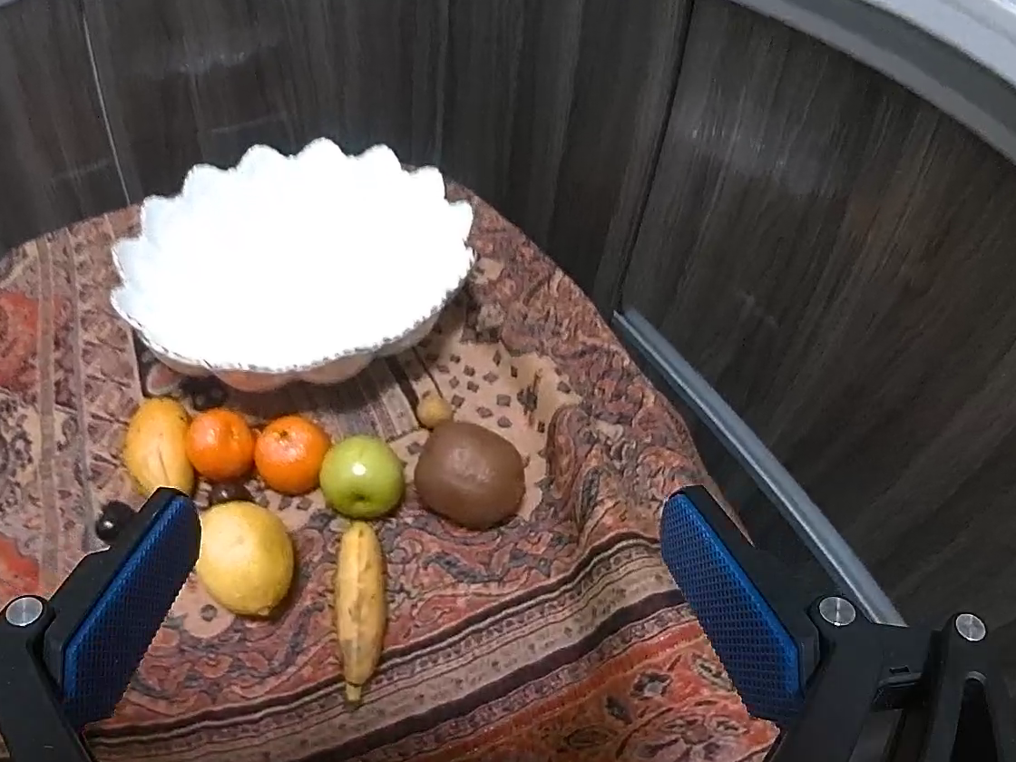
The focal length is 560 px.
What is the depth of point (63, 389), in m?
0.37
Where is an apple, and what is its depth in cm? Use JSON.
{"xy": [363, 478], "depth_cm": 29.8}
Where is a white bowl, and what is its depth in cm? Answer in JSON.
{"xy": [307, 265], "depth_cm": 47.9}
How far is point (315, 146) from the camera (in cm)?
51.5
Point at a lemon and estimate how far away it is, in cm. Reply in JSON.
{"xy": [247, 551], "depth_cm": 25.4}
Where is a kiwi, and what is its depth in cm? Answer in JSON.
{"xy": [468, 470], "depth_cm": 29.8}
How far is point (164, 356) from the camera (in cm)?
32.4
